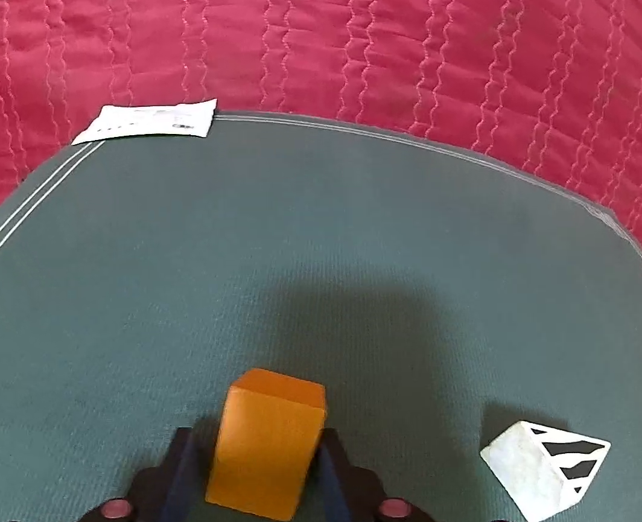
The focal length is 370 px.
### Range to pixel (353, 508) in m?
0.070 m

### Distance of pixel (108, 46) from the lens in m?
0.375 m

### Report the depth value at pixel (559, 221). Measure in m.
0.358 m

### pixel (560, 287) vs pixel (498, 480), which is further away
pixel (560, 287)

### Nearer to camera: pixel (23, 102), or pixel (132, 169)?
pixel (132, 169)

